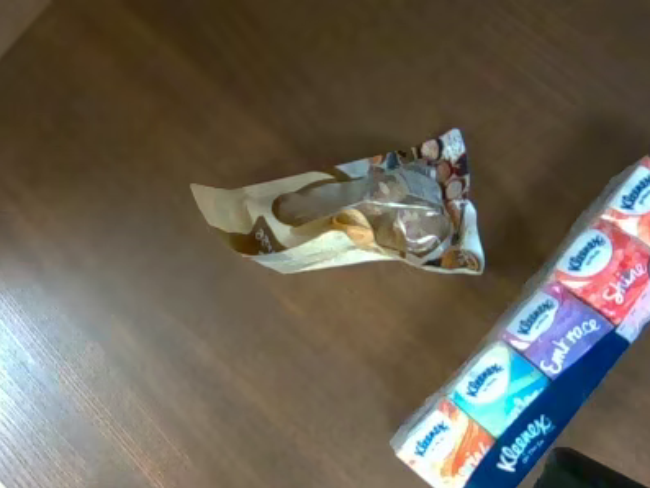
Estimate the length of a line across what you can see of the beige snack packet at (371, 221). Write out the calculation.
True span ≈ 17.5 cm
Edge pixels: (234, 250), (468, 201)
Apparent span = √((468 - 234)² + (250 - 201)²) = 239 px
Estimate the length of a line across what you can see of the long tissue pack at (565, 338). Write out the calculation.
True span ≈ 7.0 cm
Edge pixels: (521, 301), (605, 373)
Apparent span = √((605 - 521)² + (373 - 301)²) = 111 px
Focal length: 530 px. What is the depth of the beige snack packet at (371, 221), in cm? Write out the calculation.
Depth = focal length · true span / apparent span = 530 · 17.5 / 239 = 38.8 cm
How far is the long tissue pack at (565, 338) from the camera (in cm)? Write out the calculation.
Depth = focal length · true span / apparent span = 530 · 7.0 / 111 = 33.4 cm
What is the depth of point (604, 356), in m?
0.35
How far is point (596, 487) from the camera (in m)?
0.08
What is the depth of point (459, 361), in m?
0.42
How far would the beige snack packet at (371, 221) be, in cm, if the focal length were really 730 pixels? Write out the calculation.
Depth = focal length · true span / apparent span = 730 · 17.5 / 239 = 53.5 cm
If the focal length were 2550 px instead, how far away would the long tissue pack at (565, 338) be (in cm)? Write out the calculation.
Depth = focal length · true span / apparent span = 2550 · 7.0 / 111 = 160.8 cm
